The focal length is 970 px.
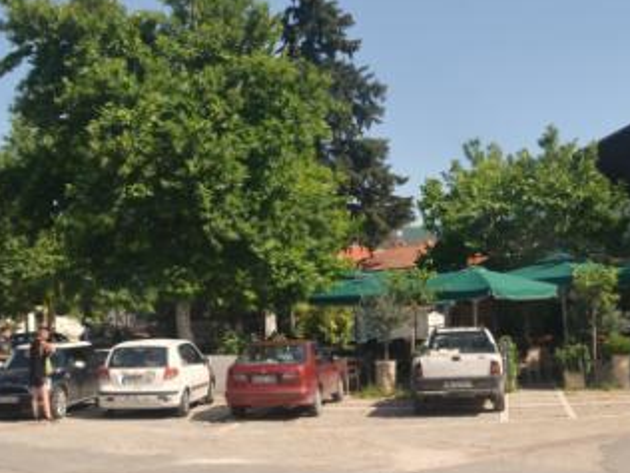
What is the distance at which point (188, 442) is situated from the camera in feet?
50.9

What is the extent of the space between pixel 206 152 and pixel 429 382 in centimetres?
784

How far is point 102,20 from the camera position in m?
25.1

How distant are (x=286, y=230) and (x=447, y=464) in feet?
39.4

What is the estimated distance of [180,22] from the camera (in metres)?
26.4

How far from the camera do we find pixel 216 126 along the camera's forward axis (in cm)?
2313

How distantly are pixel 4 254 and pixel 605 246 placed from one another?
19.9 metres

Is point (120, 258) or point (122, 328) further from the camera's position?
point (122, 328)

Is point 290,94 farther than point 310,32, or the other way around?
point 310,32

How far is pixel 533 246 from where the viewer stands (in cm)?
2825

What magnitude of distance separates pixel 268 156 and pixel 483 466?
12.8 metres

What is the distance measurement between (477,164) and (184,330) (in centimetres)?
1085

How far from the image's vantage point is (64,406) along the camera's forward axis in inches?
780

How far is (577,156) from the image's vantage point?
2881 centimetres

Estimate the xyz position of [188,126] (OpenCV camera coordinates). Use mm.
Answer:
(-2851, -2478, 22101)

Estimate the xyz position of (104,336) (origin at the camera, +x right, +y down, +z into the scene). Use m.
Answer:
(-9.62, 4.56, 45.10)

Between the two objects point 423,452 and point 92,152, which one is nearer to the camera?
point 423,452

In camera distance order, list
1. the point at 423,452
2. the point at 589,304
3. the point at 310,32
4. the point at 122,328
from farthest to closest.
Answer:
the point at 122,328
the point at 310,32
the point at 589,304
the point at 423,452

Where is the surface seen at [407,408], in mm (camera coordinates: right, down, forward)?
(1887, 3482, 19750)

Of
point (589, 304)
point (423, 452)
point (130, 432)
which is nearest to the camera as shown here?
point (423, 452)

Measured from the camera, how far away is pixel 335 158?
3657 cm

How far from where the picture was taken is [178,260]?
24.0 metres

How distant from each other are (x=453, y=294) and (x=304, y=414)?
462 centimetres
